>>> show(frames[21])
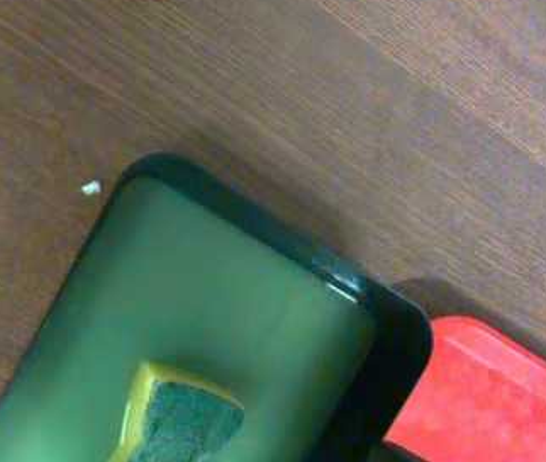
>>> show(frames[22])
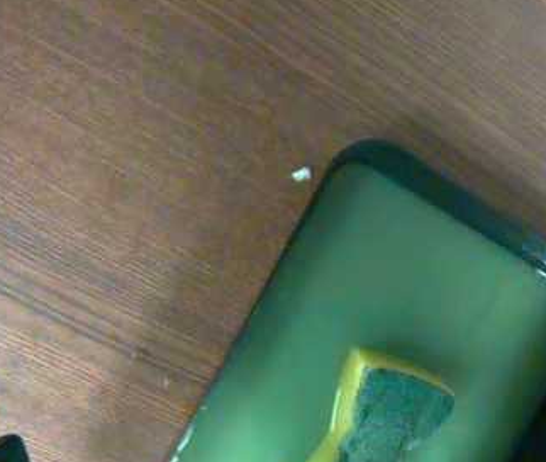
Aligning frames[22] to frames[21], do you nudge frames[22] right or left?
left

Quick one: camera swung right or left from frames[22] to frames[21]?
right

